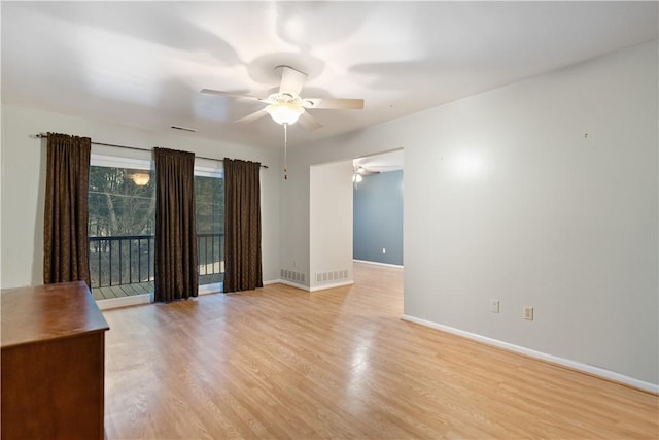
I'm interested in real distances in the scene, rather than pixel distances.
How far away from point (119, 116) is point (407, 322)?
14.1 feet

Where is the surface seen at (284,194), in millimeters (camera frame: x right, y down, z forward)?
(-834, -479, 5883)

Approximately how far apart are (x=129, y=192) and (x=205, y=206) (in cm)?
109

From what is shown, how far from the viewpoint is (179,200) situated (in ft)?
15.2

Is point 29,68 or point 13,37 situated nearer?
point 13,37

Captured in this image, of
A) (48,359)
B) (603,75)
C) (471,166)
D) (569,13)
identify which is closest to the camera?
(48,359)

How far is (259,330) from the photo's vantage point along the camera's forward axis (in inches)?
136

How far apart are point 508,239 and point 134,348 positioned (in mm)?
3648

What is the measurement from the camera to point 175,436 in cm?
177

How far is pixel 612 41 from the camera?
2.23m

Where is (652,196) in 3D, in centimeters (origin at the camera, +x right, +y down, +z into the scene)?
(228, -17, 223)

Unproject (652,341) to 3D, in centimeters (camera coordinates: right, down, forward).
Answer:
(228, 86, 223)

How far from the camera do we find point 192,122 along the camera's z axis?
13.4ft

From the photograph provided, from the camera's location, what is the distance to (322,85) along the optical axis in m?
2.93

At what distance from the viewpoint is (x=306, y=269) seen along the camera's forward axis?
17.7ft

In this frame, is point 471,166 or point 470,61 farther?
point 471,166

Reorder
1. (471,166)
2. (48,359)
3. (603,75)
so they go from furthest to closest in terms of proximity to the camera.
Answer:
(471,166)
(603,75)
(48,359)

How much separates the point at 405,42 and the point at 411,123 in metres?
1.60

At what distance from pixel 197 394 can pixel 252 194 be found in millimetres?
3676

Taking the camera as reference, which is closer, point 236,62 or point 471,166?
point 236,62

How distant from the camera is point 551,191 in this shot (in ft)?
8.86

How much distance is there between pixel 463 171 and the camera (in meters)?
3.29

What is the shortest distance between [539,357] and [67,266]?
16.7ft
